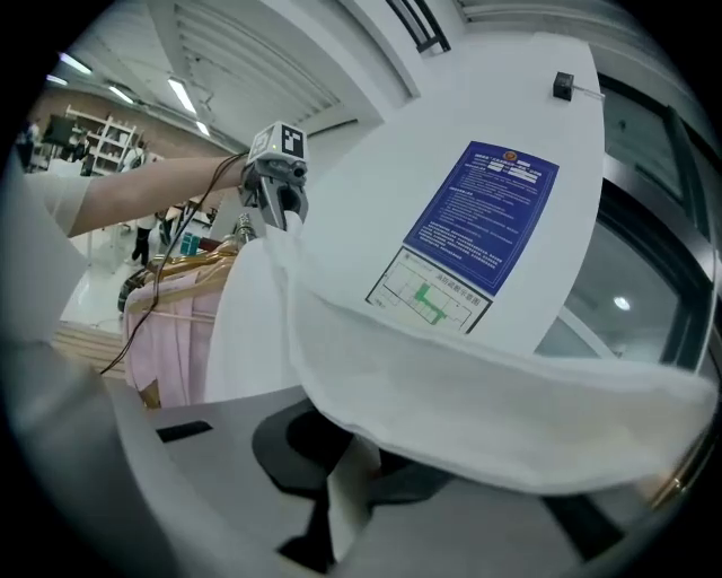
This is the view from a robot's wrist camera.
Which sits further from the lens, the surface at 329,171 or the surface at 291,154? Return JSON.
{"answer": "surface at 329,171"}

the surface at 454,218 further than 200 millimetres from cam
Return JSON.
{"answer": true}

What's the depth to the surface at 209,271 in mm? Return JSON.
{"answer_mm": 280}

